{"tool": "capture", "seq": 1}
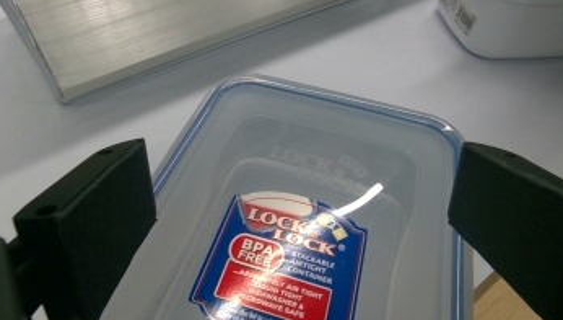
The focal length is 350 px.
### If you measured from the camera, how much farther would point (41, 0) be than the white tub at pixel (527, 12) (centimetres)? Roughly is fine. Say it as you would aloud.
Four centimetres

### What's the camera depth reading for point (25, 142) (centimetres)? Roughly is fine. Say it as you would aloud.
Twenty-four centimetres

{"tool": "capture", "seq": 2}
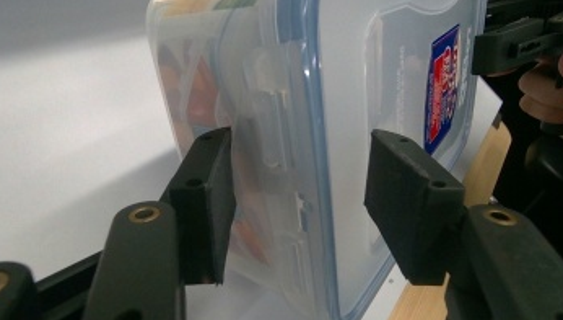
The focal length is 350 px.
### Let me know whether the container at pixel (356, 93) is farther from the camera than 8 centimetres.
Yes

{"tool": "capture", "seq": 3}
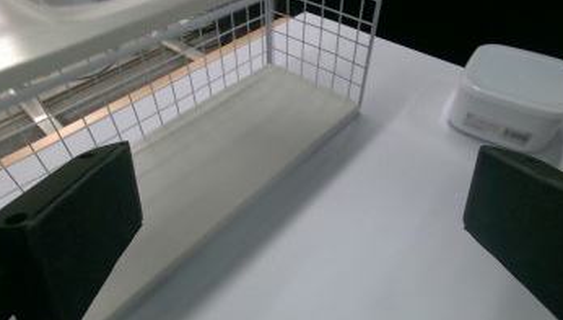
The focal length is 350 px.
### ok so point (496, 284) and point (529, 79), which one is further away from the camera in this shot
Point (529, 79)

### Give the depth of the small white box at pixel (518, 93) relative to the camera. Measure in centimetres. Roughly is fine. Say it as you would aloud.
Thirty-eight centimetres

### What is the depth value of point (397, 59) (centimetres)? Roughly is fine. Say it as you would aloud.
Fifty-five centimetres

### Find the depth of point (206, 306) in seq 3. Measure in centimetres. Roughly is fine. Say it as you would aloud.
Twenty-eight centimetres

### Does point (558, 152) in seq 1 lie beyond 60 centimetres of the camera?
No

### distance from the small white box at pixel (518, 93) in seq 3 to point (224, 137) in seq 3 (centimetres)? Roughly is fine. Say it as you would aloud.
Thirty-two centimetres

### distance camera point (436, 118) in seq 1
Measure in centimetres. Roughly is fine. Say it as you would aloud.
Twenty-seven centimetres

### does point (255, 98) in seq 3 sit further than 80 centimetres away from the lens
No

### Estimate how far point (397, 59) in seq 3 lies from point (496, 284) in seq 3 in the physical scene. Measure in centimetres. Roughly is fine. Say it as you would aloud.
Thirty-seven centimetres

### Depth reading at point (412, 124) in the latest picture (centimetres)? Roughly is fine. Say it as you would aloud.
Forty-four centimetres

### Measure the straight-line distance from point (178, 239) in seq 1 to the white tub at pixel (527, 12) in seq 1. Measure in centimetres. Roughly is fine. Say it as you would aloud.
Thirty-one centimetres

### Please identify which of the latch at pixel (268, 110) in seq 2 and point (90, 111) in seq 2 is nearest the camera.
The latch at pixel (268, 110) in seq 2

